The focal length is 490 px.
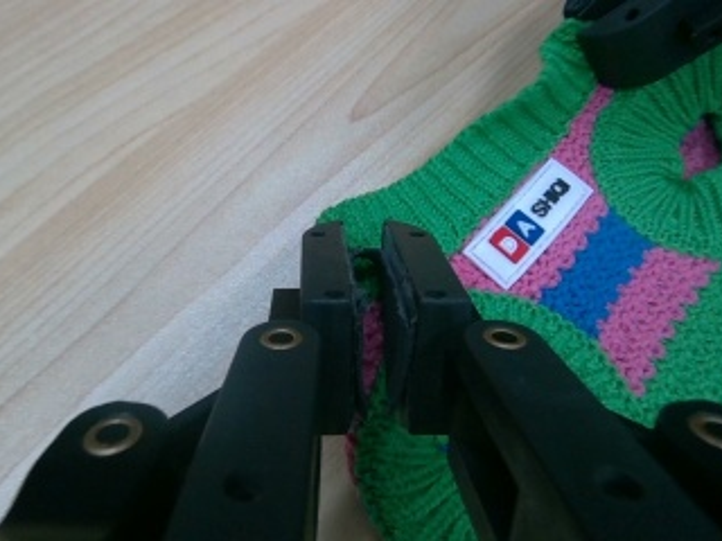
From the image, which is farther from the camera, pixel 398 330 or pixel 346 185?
pixel 346 185

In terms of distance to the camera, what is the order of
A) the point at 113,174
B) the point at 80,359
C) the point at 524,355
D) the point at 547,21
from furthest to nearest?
1. the point at 547,21
2. the point at 113,174
3. the point at 80,359
4. the point at 524,355

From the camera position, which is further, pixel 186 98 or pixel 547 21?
pixel 547 21

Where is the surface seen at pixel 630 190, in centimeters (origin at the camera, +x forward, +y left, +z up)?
(13.4, -7.1, 2.1)

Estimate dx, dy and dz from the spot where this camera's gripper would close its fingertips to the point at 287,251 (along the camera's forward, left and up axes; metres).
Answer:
(0.016, 0.022, 0.007)

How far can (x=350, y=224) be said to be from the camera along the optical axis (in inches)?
4.71

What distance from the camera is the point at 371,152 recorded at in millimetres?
144

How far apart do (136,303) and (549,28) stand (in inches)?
6.32

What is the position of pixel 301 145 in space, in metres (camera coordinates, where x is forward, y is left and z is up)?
(0.143, 0.018, 0.037)

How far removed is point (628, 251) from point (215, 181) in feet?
0.363

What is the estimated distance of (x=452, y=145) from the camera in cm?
13.6

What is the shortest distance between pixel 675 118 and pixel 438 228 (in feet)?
0.267

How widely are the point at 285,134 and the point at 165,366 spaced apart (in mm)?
75

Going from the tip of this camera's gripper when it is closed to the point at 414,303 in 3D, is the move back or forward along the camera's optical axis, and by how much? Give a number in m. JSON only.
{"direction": "back", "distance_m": 0.031}

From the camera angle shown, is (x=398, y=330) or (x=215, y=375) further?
(x=215, y=375)

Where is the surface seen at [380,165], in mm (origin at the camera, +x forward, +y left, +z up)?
(142, -5, 30)

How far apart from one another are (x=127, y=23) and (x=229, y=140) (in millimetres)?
64

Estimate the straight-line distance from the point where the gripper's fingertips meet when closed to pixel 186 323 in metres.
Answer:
0.047

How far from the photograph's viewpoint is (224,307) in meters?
0.120

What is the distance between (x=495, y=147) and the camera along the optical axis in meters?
0.135

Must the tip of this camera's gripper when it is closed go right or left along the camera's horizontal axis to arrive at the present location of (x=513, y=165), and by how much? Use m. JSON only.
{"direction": "right", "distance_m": 0.038}

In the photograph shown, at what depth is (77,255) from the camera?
0.123 meters

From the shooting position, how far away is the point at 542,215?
0.128 meters

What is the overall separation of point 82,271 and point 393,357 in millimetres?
85

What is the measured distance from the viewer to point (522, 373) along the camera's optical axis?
0.065m

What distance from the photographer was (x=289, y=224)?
5.20 inches

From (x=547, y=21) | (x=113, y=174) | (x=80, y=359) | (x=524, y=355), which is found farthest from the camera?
(x=547, y=21)
